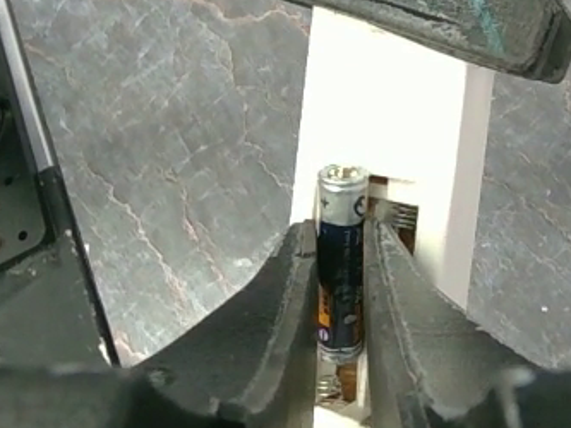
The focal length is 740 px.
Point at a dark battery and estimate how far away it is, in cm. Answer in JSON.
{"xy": [343, 182], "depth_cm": 14.1}
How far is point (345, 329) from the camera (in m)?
0.144
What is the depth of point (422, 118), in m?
0.142
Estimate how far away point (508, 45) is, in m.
0.130
